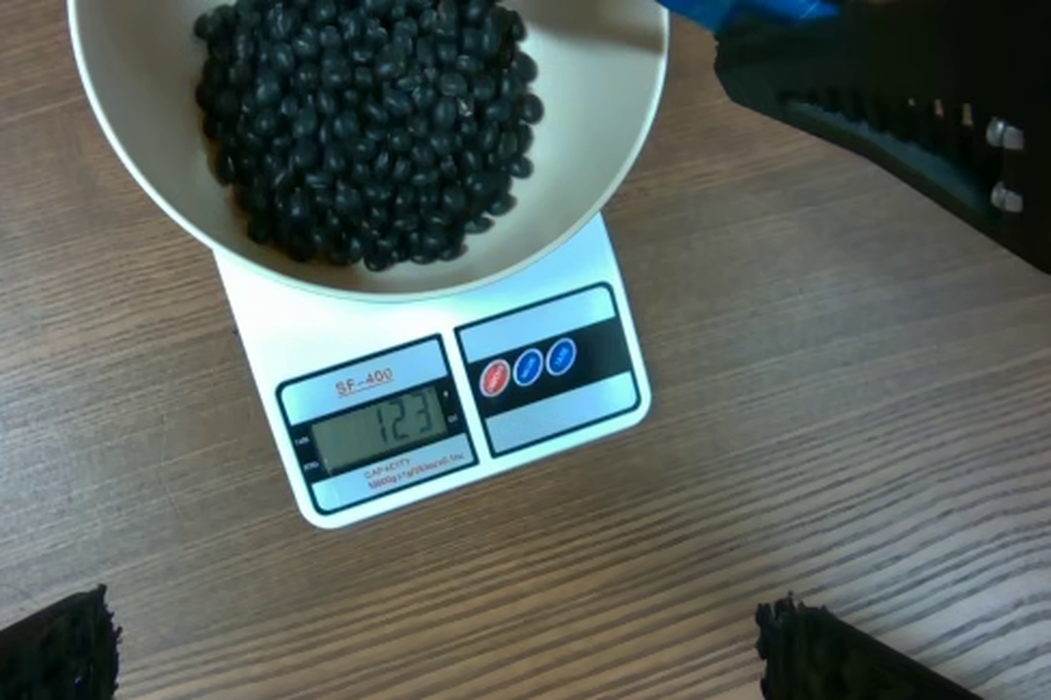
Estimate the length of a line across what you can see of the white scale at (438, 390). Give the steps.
Actual span: about 15.2 cm
Edges: (261, 398), (621, 280)
Span in pixels = sqrt((621 - 261)^2 + (398 - 280)^2) = 379 px
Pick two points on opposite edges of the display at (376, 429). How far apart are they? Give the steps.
Actual span: about 5.1 cm
Edges: (317, 450), (439, 408)
Span in pixels = sqrt((439 - 317)^2 + (450 - 408)^2) = 129 px
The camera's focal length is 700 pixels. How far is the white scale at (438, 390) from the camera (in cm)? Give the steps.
Distance from the camera = focal length * actual span / span in pixels = 700 * 15.2 / 379 = 28.1 cm
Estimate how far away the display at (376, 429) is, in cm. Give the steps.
Distance from the camera = focal length * actual span / span in pixels = 700 * 5.1 / 129 = 27.7 cm
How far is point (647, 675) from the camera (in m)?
0.312
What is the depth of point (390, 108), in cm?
23.9
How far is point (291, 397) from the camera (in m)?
0.271
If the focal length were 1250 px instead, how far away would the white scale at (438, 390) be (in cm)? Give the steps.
Distance from the camera = focal length * actual span / span in pixels = 1250 * 15.2 / 379 = 50.1 cm
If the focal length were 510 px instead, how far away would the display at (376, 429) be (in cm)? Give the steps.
Distance from the camera = focal length * actual span / span in pixels = 510 * 5.1 / 129 = 20.2 cm
